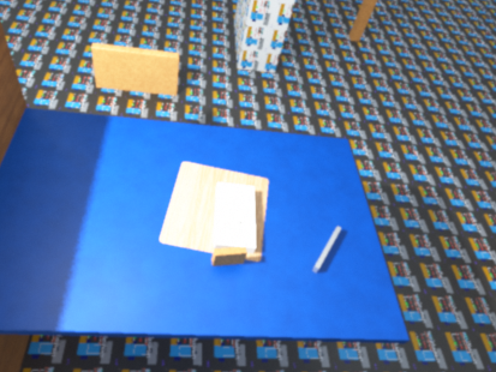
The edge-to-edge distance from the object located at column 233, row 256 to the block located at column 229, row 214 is 0.6 inches.
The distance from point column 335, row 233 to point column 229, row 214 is 12.4 inches.
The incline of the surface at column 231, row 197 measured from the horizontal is 0 deg.
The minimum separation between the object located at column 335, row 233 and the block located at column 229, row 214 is 6.7 inches.
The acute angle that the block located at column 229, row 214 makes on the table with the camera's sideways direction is 89 deg.
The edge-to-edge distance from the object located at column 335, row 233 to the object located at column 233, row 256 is 7.6 inches.
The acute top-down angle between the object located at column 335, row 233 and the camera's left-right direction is 59 deg.
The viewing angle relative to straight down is 41 deg.
